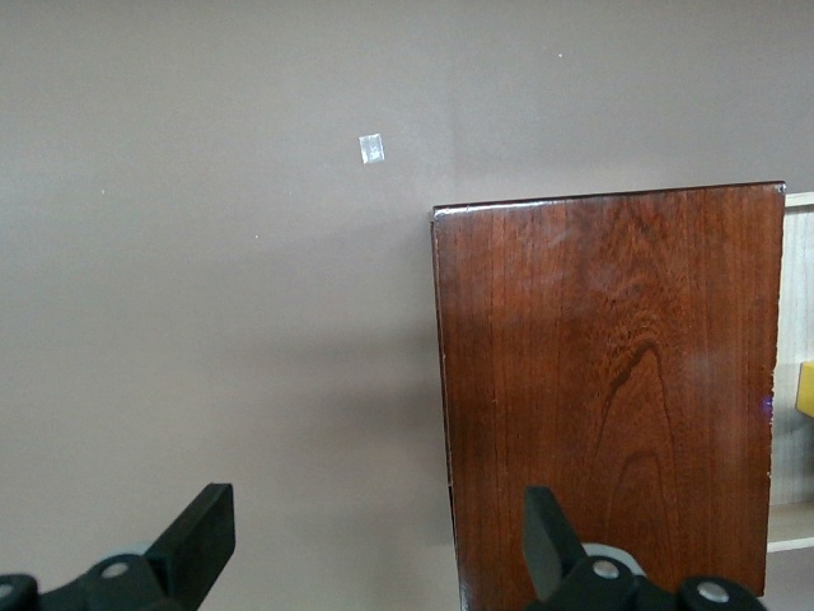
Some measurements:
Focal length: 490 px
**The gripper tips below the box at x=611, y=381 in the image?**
Yes.

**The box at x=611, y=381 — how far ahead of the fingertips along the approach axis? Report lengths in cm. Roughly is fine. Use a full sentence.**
Projected onto the approach axis, the distance from the fingertips to the box at x=611, y=381 comes to 21 cm.

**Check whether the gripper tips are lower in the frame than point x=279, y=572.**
No.

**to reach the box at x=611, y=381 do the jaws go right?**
yes

